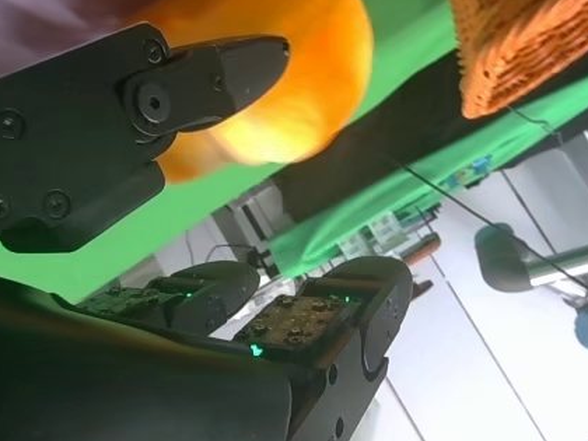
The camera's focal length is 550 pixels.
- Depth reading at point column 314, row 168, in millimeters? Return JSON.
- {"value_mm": 856}
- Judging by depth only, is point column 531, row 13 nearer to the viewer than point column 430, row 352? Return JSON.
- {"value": true}
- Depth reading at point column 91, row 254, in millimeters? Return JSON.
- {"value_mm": 436}
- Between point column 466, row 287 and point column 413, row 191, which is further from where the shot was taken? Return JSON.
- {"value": "point column 466, row 287"}
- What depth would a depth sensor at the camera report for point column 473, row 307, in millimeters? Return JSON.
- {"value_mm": 1864}
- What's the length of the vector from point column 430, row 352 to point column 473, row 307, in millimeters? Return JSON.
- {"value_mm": 214}
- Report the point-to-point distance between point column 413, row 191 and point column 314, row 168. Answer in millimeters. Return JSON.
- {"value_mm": 159}
